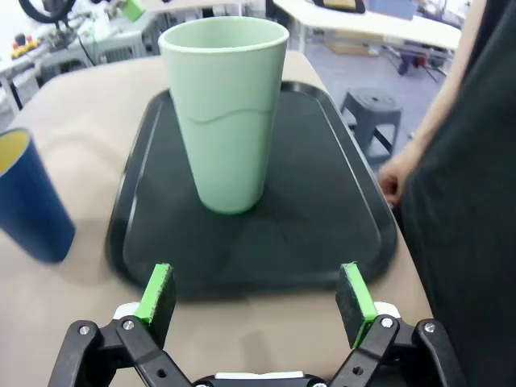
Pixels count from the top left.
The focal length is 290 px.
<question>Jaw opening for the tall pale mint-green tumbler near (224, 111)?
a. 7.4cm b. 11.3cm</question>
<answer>a</answer>
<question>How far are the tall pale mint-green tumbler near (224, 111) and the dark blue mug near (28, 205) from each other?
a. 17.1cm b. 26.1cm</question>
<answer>a</answer>
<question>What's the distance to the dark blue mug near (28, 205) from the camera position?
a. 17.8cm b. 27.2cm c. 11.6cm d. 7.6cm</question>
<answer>a</answer>
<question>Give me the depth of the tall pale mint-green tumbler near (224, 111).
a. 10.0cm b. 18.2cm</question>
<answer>b</answer>
